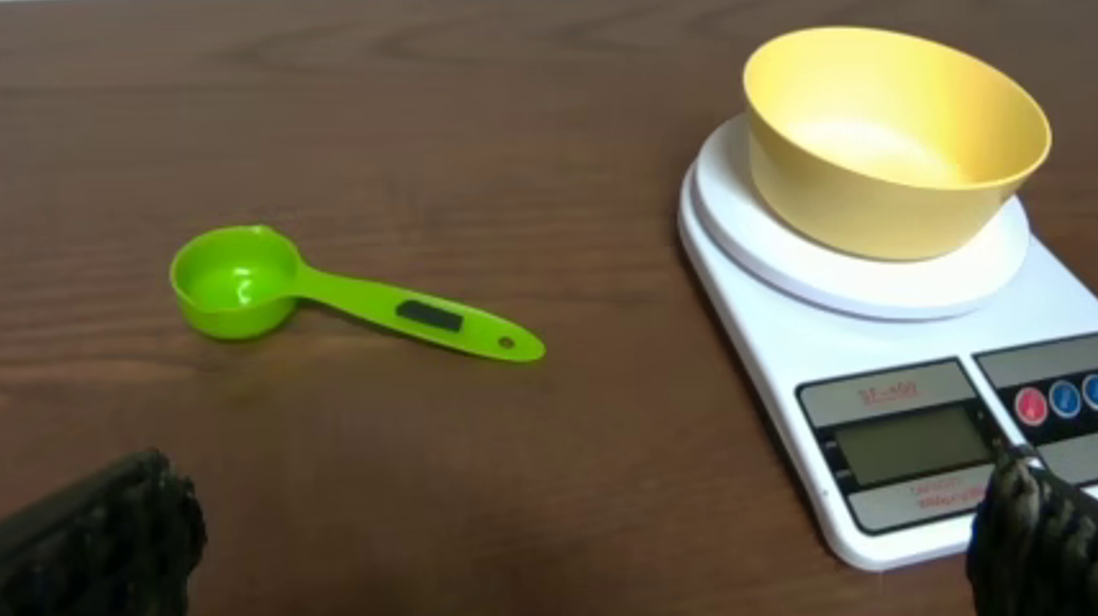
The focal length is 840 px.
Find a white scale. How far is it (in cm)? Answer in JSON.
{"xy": [927, 360], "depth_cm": 30.3}
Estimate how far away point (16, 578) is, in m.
0.068
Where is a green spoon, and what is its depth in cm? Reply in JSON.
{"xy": [242, 278], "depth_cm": 32.6}
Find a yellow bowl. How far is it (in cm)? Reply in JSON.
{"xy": [899, 142], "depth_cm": 37.8}
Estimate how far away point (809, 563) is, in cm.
26.1
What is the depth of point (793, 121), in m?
0.381
